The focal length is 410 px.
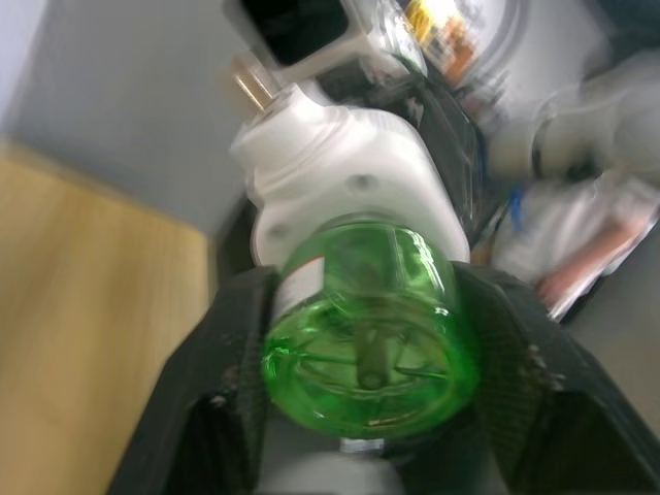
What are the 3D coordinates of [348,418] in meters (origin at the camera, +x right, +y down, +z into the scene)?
(0.004, 0.036, 0.084)

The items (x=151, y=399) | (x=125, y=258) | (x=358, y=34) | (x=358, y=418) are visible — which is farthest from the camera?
(x=125, y=258)

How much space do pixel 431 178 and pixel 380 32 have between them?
8.9cm

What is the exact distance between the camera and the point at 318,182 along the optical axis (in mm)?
101

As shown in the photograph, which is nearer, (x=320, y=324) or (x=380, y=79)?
(x=320, y=324)

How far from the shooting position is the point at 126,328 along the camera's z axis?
0.361 metres

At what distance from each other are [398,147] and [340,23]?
0.085 m

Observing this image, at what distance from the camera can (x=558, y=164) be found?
26.7 centimetres

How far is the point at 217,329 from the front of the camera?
0.070m

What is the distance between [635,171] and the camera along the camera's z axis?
0.229 metres

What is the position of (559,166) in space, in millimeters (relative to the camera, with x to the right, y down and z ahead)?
(154, -52, 267)

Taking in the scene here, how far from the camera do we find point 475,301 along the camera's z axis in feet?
0.260

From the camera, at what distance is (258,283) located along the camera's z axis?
3.30 inches

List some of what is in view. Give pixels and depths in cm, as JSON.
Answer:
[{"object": "bottle", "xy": [362, 345], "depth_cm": 7.8}, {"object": "heater", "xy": [341, 169], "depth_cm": 9.8}]

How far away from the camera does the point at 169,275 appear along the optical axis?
44.7 centimetres

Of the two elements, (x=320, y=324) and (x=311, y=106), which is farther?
(x=311, y=106)

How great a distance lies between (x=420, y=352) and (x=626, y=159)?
229mm

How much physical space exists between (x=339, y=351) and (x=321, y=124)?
0.058 meters
